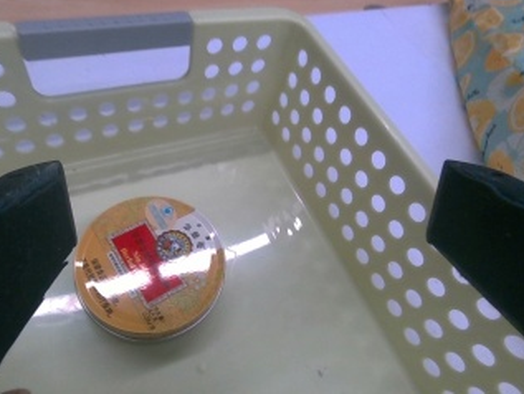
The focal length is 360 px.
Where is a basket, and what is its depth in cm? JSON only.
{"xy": [255, 136], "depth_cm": 25.5}
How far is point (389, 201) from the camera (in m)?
0.171
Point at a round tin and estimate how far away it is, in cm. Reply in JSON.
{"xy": [149, 255], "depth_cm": 17.2}
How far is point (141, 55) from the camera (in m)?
0.279
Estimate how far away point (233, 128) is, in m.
0.249
